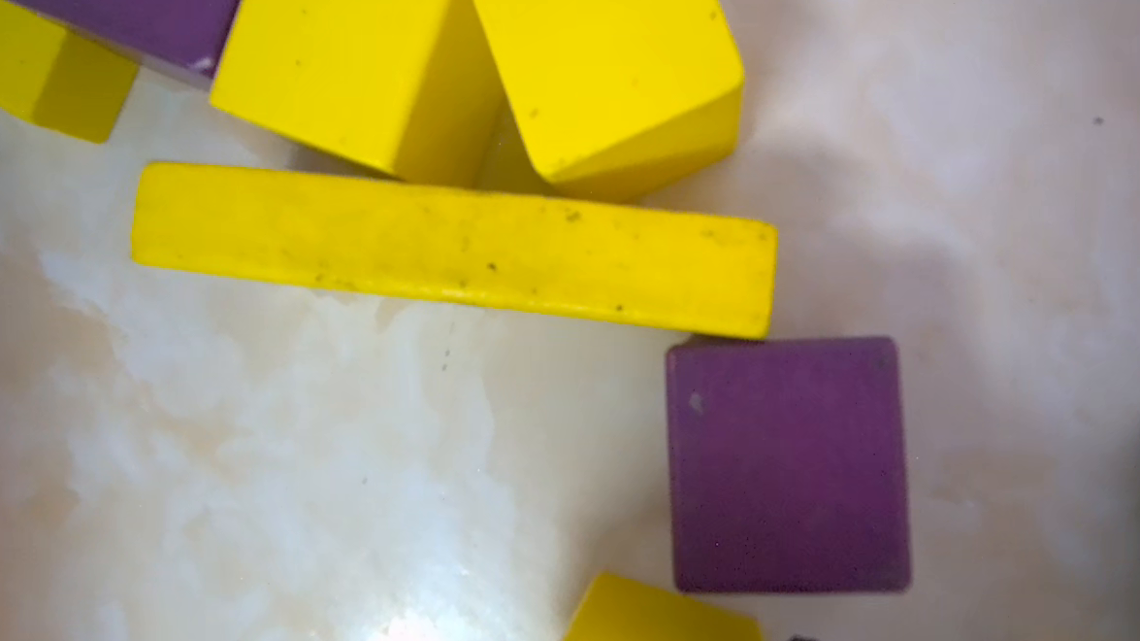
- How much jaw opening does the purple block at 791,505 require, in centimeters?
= 2.9
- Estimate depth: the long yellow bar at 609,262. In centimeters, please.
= 8.5
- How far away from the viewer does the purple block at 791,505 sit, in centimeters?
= 8.1
